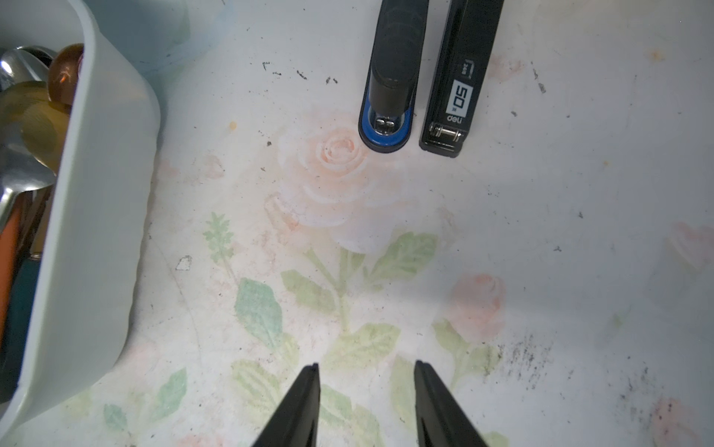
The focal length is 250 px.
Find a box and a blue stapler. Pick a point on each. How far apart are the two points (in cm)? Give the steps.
Box: pixel (77, 232), depth ~ 13.4 cm
Blue stapler: pixel (390, 97), depth ~ 15.1 cm
Difference in the image plane ~ 18.6 cm
Depth difference = 15.1 - 13.4 = 1.7 cm
Total distance = sqrt(difference in the image plane**2 + depth difference**2) = sqrt(18.6**2 + 1.7**2) = 18.7 cm
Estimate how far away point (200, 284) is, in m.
0.187
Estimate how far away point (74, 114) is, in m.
0.128
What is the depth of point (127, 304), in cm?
17.4
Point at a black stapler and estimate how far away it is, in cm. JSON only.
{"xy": [456, 88], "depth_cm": 16.6}
